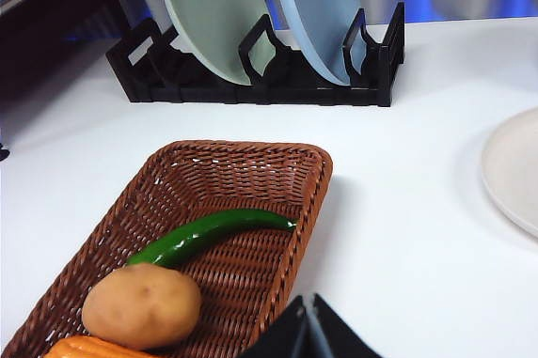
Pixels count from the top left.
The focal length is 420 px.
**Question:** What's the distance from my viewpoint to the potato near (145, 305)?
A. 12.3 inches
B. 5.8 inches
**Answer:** A

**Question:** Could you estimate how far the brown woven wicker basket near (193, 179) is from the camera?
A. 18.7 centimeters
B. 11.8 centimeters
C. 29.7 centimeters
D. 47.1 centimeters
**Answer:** D

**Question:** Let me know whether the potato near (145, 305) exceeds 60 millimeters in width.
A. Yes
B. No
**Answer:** A

